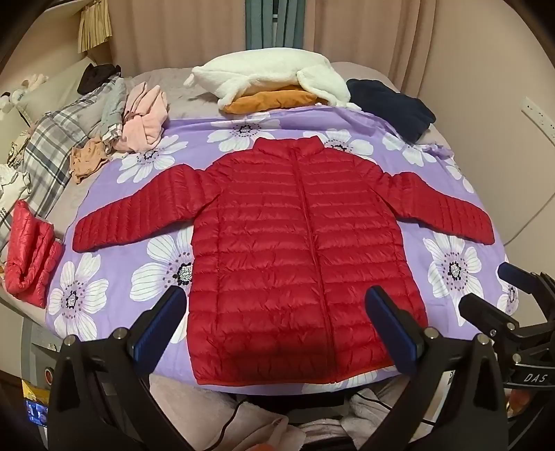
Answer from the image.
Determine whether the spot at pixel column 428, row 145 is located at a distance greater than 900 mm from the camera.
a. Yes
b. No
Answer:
b
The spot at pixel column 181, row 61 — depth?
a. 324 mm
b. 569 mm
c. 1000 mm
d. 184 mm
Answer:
c
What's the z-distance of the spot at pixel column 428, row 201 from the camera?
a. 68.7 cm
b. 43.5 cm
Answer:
b
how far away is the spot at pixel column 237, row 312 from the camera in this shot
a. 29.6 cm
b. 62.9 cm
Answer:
a
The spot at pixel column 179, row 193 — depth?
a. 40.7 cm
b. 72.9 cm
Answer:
a
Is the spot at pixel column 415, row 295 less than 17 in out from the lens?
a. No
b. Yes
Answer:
b
